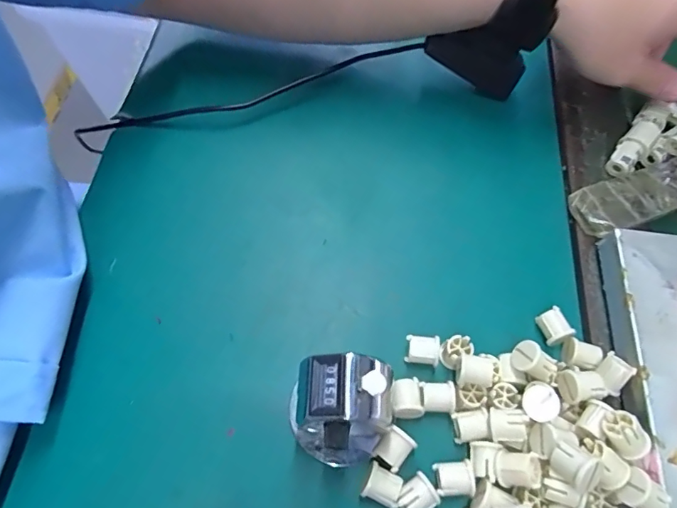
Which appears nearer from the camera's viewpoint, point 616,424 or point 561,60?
point 616,424

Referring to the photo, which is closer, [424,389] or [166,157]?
[424,389]

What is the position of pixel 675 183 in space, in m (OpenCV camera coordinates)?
(0.219, -0.046, 0.312)

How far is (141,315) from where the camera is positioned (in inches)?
10.57

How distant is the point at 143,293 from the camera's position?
27.3 centimetres

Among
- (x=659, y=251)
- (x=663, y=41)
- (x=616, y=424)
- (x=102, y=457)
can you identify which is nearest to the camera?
(x=616, y=424)

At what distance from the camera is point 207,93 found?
38.0cm

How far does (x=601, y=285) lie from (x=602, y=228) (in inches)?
1.39

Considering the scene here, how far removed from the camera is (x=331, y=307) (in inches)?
10.68

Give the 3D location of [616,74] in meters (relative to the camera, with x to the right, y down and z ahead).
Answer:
(0.173, -0.112, 0.298)

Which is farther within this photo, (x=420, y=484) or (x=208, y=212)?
(x=208, y=212)

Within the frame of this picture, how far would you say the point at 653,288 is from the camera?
10.23 inches

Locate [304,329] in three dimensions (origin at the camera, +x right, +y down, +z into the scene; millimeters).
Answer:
(-19, 41, 265)

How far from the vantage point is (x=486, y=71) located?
33.5cm

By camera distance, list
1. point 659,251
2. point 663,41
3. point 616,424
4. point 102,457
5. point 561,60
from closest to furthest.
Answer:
1. point 616,424
2. point 102,457
3. point 659,251
4. point 663,41
5. point 561,60

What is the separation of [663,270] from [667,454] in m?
0.098

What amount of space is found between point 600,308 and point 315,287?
0.544 feet

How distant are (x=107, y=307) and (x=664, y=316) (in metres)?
0.304

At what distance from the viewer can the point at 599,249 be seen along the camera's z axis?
28.6 centimetres

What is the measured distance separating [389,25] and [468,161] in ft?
0.352

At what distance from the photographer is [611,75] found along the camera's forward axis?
0.300 m

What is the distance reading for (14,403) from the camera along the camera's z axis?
0.213m

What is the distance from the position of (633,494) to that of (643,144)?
219 mm
